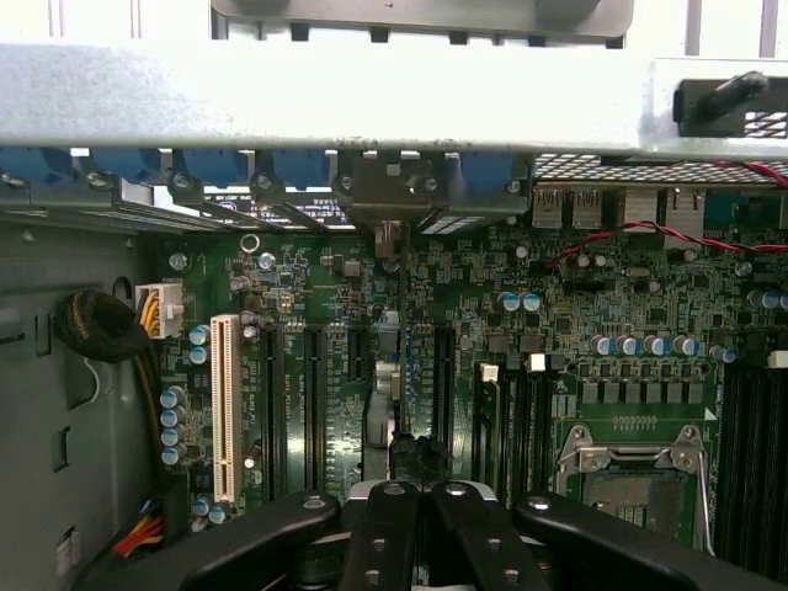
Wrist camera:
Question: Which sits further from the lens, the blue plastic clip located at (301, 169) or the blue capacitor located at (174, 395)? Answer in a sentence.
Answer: It's the blue capacitor.

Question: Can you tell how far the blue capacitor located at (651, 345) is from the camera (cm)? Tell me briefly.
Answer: Depth: 23.2 cm.

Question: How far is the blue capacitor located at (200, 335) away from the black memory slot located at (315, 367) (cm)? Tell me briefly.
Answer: approx 5.5 cm

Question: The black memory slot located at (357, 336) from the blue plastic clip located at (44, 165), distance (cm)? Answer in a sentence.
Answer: It's about 14.5 cm.

